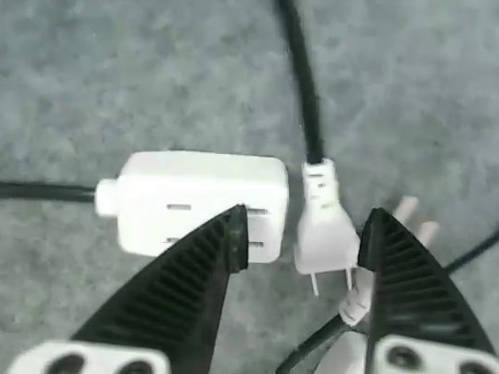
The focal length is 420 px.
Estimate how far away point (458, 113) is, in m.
0.146
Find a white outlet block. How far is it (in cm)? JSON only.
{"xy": [200, 200], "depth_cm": 13.3}
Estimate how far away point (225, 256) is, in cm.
11.4
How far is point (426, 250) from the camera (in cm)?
10.7
